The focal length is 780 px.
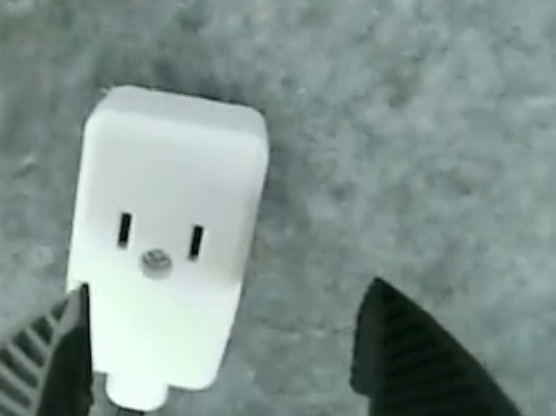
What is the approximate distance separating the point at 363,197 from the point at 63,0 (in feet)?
0.229

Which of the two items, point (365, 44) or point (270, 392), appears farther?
point (270, 392)

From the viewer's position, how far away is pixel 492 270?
6.39 inches

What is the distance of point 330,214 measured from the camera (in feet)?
0.519

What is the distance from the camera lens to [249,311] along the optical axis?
0.164 metres

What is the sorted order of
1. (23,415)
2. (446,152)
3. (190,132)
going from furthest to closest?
1. (446,152)
2. (190,132)
3. (23,415)

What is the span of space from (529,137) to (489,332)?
41 mm

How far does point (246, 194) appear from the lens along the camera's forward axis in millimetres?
133

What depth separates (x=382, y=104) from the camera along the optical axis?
0.497 ft

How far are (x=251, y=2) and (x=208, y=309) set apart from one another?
57 millimetres

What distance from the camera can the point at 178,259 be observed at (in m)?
0.136

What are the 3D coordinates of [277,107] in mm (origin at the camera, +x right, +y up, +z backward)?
(0, 19, -151)

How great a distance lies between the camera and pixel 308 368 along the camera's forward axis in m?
0.169

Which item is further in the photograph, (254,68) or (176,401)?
(176,401)

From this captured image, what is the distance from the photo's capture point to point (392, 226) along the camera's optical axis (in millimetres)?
159

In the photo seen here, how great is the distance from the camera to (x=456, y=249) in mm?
161

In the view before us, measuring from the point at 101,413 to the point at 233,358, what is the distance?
33 millimetres

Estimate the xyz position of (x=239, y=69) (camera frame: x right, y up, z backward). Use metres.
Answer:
(-0.007, 0.026, -0.149)

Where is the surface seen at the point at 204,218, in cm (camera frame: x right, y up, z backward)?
(-1.3, -0.2, -13.4)

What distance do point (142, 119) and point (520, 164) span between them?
0.074 metres

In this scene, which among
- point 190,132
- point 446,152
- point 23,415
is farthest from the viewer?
point 446,152

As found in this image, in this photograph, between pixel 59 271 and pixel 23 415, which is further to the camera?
pixel 59 271

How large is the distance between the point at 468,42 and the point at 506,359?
6.6 cm
